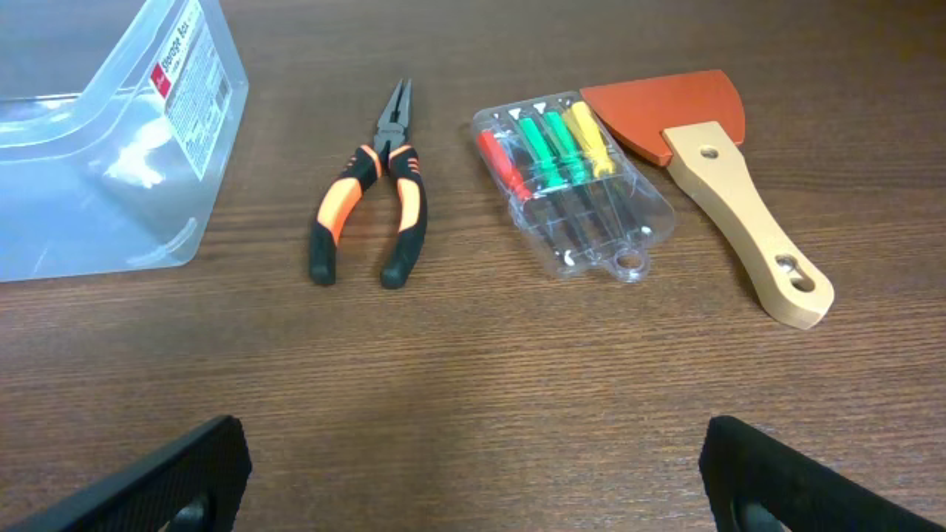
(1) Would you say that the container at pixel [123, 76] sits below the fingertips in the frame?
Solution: No.
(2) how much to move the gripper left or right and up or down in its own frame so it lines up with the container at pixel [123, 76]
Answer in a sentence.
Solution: To center the container at pixel [123, 76] on the tool axis, the gripper moves 143 mm to the left and 60 mm up.
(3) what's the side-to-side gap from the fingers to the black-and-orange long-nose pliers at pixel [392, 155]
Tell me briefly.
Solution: About 46 mm to the left.
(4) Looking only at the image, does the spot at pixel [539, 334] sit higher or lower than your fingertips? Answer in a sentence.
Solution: In the image, the spot at pixel [539, 334] appears higher than the fingertips.
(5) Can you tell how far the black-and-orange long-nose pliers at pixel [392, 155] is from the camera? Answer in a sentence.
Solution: The black-and-orange long-nose pliers at pixel [392, 155] sit about 278 mm away.
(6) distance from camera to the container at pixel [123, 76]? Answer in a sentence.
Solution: It's about 195 mm away.
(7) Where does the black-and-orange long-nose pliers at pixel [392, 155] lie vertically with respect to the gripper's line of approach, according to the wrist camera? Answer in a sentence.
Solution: The black-and-orange long-nose pliers at pixel [392, 155] are 13 mm up.
